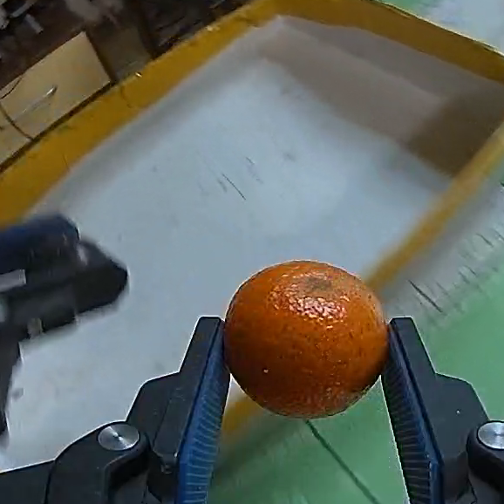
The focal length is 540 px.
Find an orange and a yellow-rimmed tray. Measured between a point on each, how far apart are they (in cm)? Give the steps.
Orange: at (303, 328), depth ≈ 10.3 cm
Yellow-rimmed tray: at (313, 127), depth ≈ 28.1 cm
Offset across the image ≈ 6.3 cm
Depth offset = 28.1 - 10.3 = 17.8 cm
Straight-line distance = sqrt(offset across the image^2 + depth offset^2) = sqrt(6.3^2 + 17.8^2) = 18.9 cm
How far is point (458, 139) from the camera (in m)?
0.253
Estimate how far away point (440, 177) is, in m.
0.243
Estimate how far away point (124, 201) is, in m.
0.279
